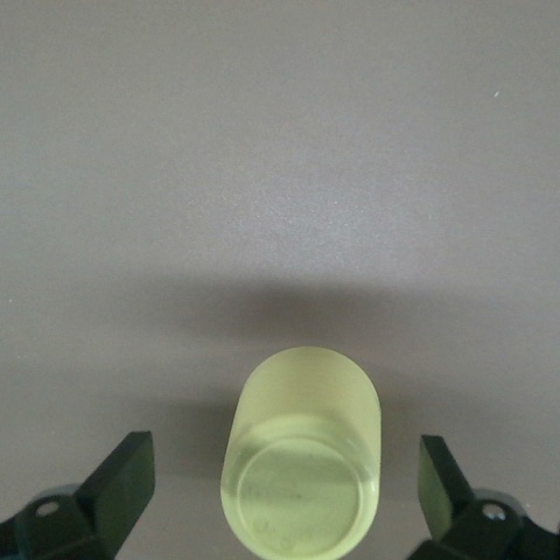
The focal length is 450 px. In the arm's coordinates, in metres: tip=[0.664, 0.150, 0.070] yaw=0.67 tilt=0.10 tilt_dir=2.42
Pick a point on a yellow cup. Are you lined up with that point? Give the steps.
Yellow cup: pixel (300, 475)
Spot straight below the gripper: (290, 446)
Gap right in the image ≈ 0.004 m
Gap up in the image ≈ -0.007 m
Image right, in the arm's axes = (cos(yaw), sin(yaw)) = (cos(0.67), sin(0.67)) = (0.784, 0.621)
Image up, in the arm's axes = (-sin(yaw), cos(yaw)) = (-0.621, 0.784)
Move = gap right * image right + gap up * image up = 0.004 * (0.784, 0.621) + (-0.007) * (-0.621, 0.784) = (0.007, -0.003) m
New position = tip + move = (0.664, 0.150) + (0.007, -0.003) = (0.671, 0.147) m
Length of the move = sqrt(0.007^2 + (-0.003)^2) = 0.008 m
Lined up (within 0.02 m)? 0.008 < 0.02, so yes
